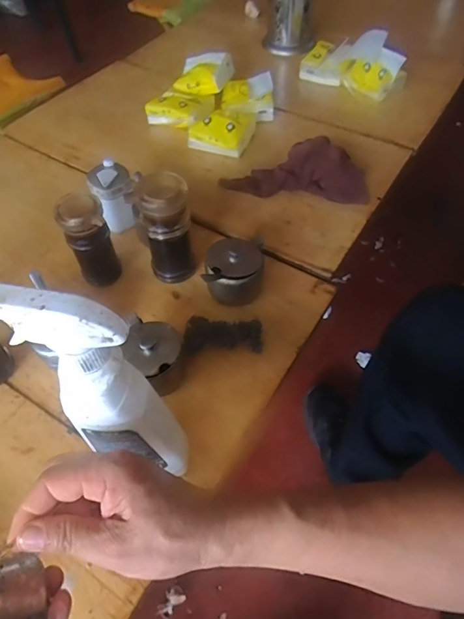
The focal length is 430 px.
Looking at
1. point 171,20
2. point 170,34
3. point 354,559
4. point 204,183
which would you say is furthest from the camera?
point 171,20

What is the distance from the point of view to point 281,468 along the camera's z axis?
90.7 cm

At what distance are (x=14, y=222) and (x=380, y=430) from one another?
24.36 inches

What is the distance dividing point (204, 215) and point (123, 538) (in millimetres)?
497

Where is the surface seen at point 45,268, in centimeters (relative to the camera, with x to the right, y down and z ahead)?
(-26.0, -5.8, 59.7)

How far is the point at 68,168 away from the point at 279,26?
21.96 inches

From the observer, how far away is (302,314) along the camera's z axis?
55.4 centimetres

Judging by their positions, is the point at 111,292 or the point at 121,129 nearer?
the point at 111,292

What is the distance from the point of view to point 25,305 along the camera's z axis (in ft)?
0.769

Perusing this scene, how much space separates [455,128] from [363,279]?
748 millimetres

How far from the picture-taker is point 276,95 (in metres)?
1.015

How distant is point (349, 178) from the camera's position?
25.41 inches

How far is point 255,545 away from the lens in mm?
275

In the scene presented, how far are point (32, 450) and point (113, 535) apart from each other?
24.0 cm

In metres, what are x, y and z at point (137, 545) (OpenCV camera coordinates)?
(-0.057, 0.142, 0.258)

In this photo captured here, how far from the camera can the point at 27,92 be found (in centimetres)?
121.0

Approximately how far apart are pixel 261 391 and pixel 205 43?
0.850 meters

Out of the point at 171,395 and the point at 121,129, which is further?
the point at 121,129

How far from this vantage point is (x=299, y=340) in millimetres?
530

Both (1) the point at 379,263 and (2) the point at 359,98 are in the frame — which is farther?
(1) the point at 379,263

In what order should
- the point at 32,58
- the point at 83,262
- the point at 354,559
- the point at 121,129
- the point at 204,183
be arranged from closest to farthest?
1. the point at 354,559
2. the point at 83,262
3. the point at 204,183
4. the point at 121,129
5. the point at 32,58

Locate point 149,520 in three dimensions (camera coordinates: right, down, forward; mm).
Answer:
(-50, 129, 262)

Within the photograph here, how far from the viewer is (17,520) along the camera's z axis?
26.8 centimetres
